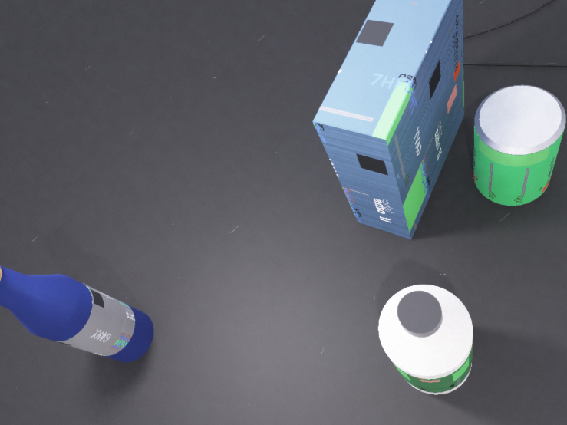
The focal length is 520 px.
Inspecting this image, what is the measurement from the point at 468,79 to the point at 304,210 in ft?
0.82

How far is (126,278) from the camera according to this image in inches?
25.42

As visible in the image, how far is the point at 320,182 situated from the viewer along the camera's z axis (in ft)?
2.03

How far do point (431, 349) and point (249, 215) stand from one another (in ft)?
1.03

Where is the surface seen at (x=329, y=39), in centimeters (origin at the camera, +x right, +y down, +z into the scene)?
(6.3, -23.8, 71.1)

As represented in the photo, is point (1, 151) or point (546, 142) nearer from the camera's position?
point (546, 142)

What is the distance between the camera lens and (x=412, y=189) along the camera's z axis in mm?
493

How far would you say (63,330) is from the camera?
479 mm

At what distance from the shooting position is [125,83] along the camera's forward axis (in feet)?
2.63

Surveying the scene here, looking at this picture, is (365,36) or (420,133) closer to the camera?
(365,36)

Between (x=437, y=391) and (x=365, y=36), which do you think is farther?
(x=437, y=391)

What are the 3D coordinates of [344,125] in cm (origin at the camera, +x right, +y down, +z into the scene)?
(4.7, -6.7, 39.9)

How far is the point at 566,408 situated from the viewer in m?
0.45

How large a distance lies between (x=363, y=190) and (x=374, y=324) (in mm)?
141

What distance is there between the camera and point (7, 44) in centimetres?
95.0

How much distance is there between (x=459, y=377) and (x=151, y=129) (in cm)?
52.5

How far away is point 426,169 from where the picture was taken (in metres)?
0.52
